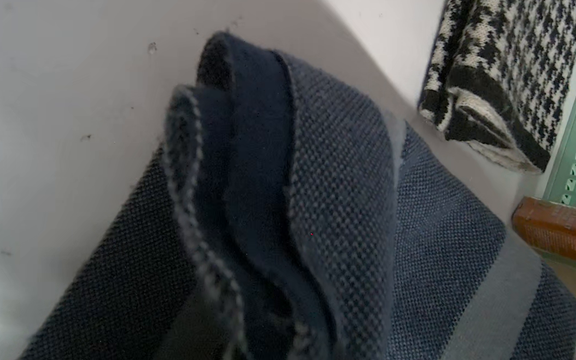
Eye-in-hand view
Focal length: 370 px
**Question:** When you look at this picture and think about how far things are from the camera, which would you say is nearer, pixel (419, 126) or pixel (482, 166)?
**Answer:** pixel (419, 126)

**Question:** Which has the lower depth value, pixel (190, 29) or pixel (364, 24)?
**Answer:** pixel (190, 29)

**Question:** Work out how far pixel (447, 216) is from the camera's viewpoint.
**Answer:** 19.8 centimeters

